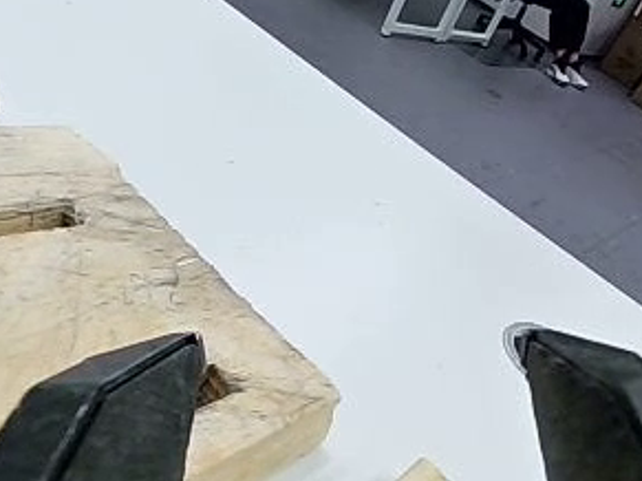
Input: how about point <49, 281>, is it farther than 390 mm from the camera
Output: No
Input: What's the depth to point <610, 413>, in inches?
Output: Approximately 2.6 in.
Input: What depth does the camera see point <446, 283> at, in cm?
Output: About 35.4 cm from the camera.
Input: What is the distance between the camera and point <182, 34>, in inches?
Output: 19.8 in or so.
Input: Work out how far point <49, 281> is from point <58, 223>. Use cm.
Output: Approximately 4.1 cm.
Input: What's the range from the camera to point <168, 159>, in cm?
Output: It's roughly 35.4 cm from the lens.
